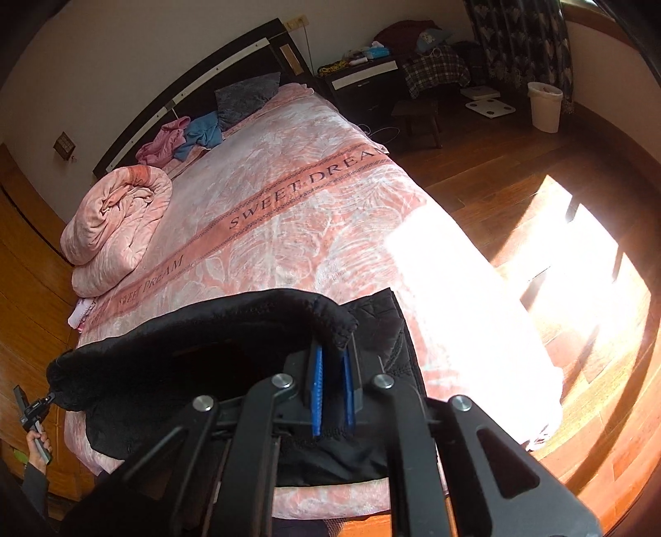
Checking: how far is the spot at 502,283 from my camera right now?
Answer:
Looks like 256 mm.
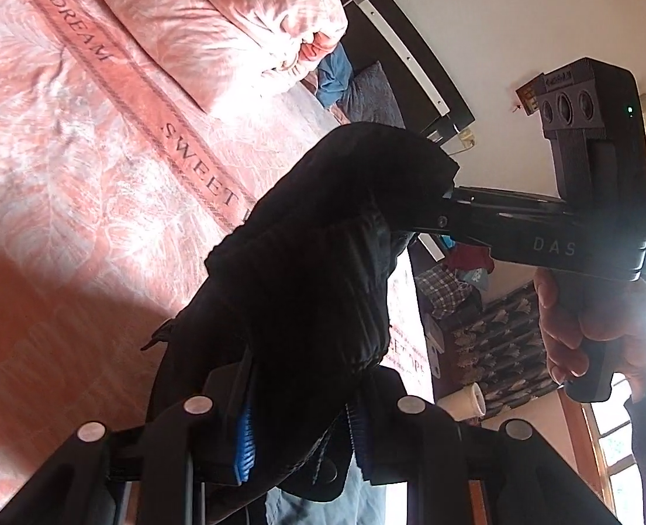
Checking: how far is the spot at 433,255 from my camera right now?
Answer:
Looks like 2155 mm.
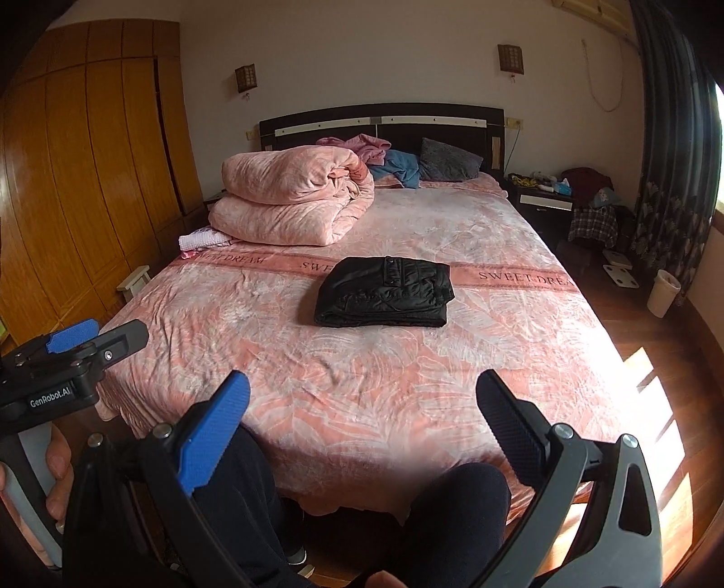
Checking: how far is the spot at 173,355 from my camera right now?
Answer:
Looks like 620 mm.
